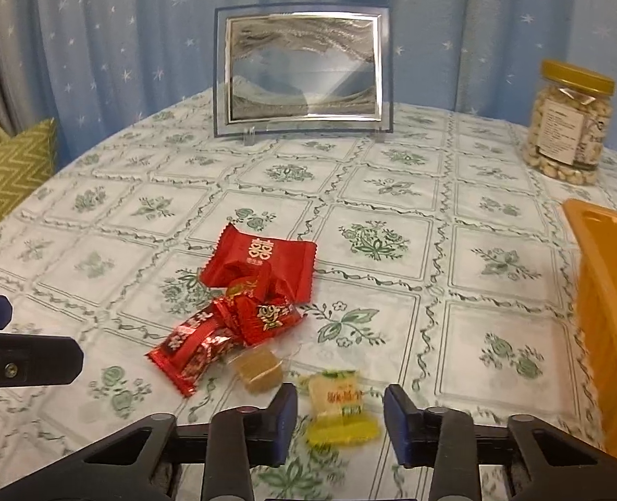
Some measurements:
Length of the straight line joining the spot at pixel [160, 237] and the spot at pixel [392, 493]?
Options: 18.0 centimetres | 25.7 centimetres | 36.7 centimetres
25.7 centimetres
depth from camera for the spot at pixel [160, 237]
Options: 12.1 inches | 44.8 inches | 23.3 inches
12.1 inches
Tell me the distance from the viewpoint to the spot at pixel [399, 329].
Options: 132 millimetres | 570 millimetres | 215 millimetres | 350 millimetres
215 millimetres
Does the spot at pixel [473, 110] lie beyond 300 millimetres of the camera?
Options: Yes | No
Yes
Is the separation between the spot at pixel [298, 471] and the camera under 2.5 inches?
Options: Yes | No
No
